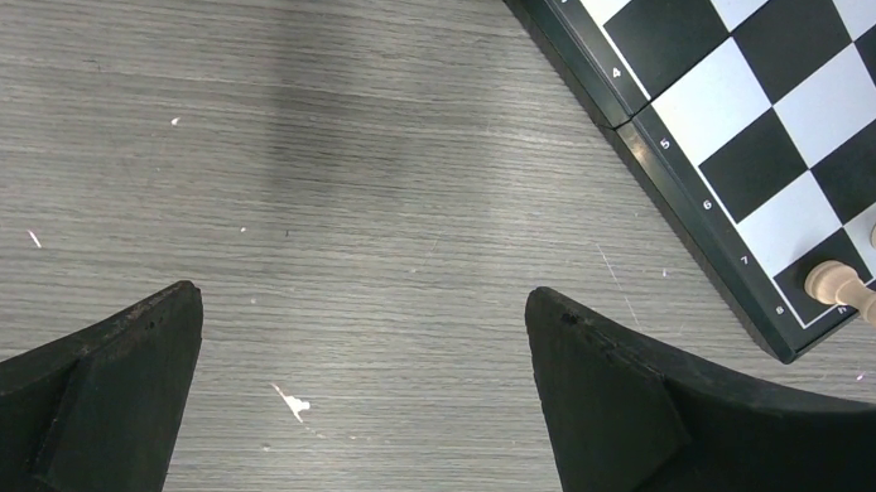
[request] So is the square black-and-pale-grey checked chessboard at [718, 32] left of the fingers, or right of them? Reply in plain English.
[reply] Relative to the end effector, the square black-and-pale-grey checked chessboard at [718, 32] falls on the right.
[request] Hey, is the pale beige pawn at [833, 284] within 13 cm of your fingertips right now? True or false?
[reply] false
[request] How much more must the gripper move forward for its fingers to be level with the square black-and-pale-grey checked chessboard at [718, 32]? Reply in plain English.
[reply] Counting only the direction the gripper points, the square black-and-pale-grey checked chessboard at [718, 32] is ahead of the jaw tips by 8.3 cm.
